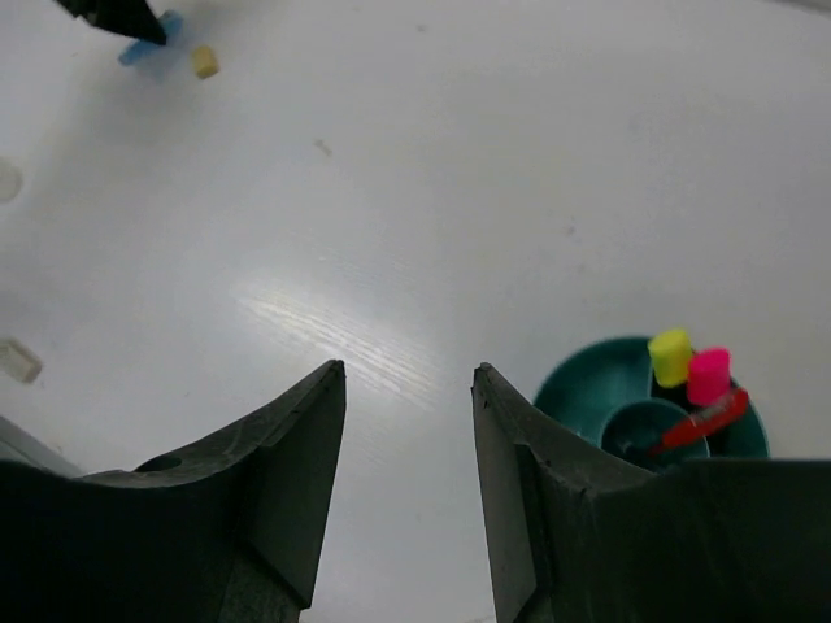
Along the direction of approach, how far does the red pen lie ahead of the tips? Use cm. 5.0 centimetres.
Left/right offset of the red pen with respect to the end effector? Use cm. Right 15.8 centimetres.
